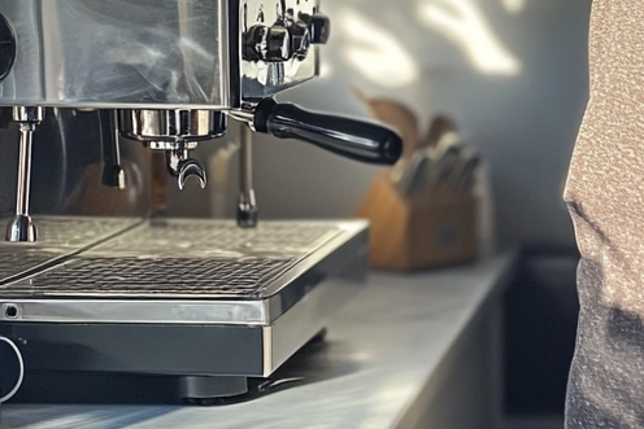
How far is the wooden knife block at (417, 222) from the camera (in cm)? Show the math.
Edge pixels: (357, 213), (476, 213)
Physical size ≈ 17.7 cm
Size in pixels = 476 - 357 = 119 px
Focal length ≈ 1620 px
Distance = focal length × physical size / size in pixels = 1620 × 17.7 / 119 = 241.0 cm
